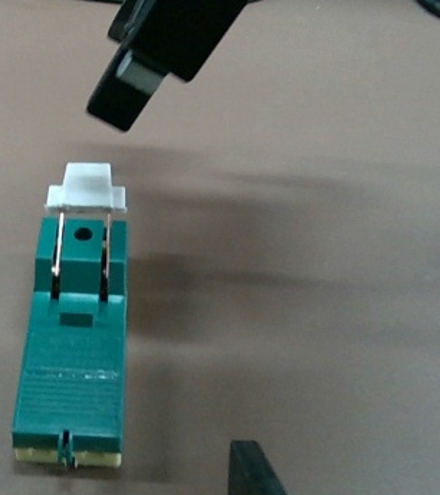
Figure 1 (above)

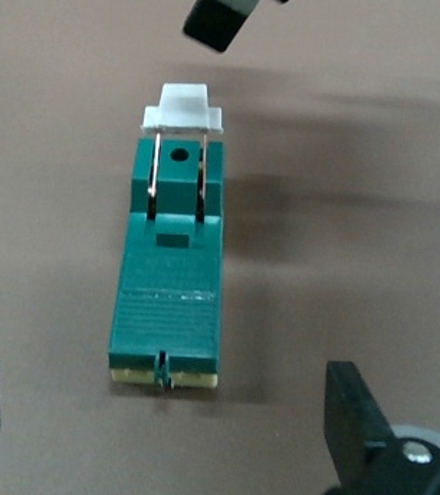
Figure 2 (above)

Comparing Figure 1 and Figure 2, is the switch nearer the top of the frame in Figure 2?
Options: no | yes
yes
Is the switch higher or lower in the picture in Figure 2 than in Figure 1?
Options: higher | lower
higher
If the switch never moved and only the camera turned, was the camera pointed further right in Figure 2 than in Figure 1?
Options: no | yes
no
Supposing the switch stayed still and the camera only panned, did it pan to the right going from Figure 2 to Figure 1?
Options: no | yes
yes
